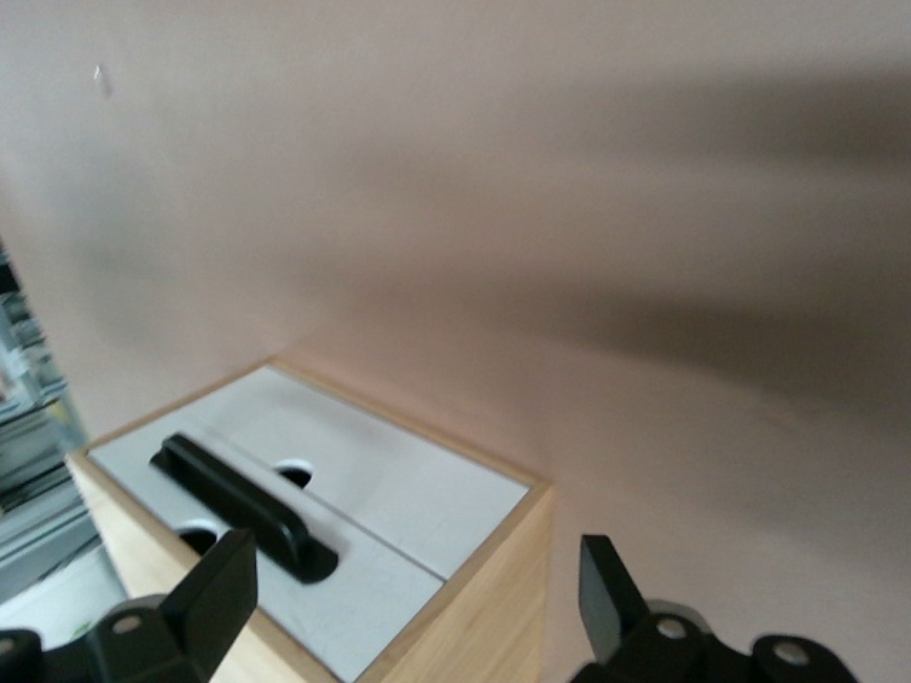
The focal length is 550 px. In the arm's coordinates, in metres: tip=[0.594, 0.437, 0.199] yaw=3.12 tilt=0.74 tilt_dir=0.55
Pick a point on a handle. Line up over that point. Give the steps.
Handle: pixel (235, 498)
Where the gripper would land: (655, 313)
Gap right in the picture ≈ -0.208 m
Gap up in the picture ≈ -0.135 m
Picture right, in the arm's axes = (cos(yaw), sin(yaw)) = (cos(3.12), sin(3.12)) = (-1.000, 0.022)
Picture up, in the arm's axes = (-sin(yaw), cos(yaw)) = (-0.022, -1.000)
Move = gap right * picture right + gap up * picture up = -0.208 * (-1.000, 0.022) + (-0.135) * (-0.022, -1.000) = (0.211, 0.130) m
New position = tip + move = (0.594, 0.437) + (0.211, 0.130) = (0.805, 0.567) m
Length of the move = sqrt(0.211^2 + 0.130^2) = 0.248 m
Already lined up (within 0.02 m)? 0.248 >= 0.02, so no
